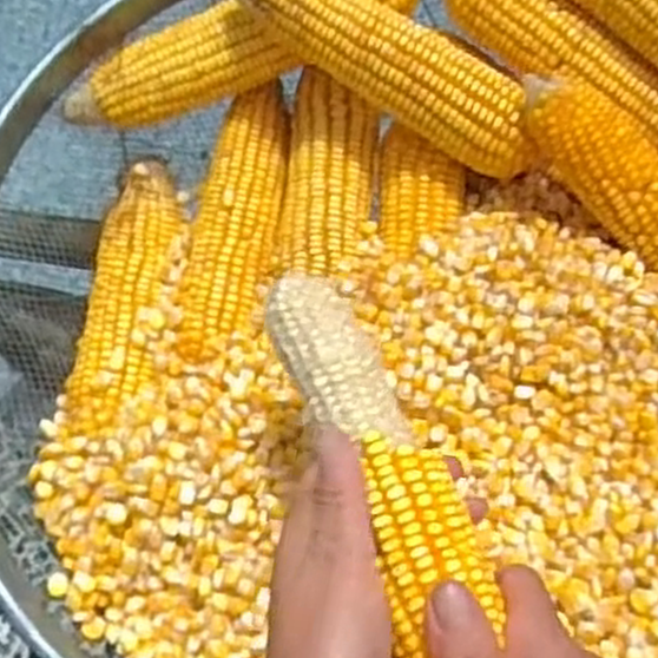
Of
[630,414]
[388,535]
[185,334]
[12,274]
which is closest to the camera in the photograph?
[388,535]

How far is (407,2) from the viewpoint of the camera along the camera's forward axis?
56.1 cm

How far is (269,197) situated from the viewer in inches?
22.48

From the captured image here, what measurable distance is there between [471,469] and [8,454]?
26.0 centimetres

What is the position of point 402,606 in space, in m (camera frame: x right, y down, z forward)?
(0.027, 0.101, 0.339)

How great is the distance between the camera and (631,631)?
16.88 inches

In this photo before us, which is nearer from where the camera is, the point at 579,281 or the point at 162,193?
the point at 579,281

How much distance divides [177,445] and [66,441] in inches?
2.66

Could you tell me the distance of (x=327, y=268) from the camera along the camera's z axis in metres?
0.54

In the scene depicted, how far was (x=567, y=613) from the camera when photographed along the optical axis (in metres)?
0.44

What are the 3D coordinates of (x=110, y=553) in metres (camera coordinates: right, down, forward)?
(-0.110, 0.113, 0.479)

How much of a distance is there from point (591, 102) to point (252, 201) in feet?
0.69

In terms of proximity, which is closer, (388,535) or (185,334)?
(388,535)

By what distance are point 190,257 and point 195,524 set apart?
16.3cm

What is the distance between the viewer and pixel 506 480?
470 mm

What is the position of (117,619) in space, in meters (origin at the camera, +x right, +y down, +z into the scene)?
(-0.105, 0.145, 0.477)

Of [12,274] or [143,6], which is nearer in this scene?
[143,6]

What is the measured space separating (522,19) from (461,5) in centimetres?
4.0

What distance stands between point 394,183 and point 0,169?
229 millimetres

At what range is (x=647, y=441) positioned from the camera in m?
0.47

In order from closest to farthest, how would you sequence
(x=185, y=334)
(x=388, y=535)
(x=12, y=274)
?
(x=388, y=535) < (x=185, y=334) < (x=12, y=274)

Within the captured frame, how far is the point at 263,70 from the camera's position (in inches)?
22.29

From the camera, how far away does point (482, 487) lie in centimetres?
46.4
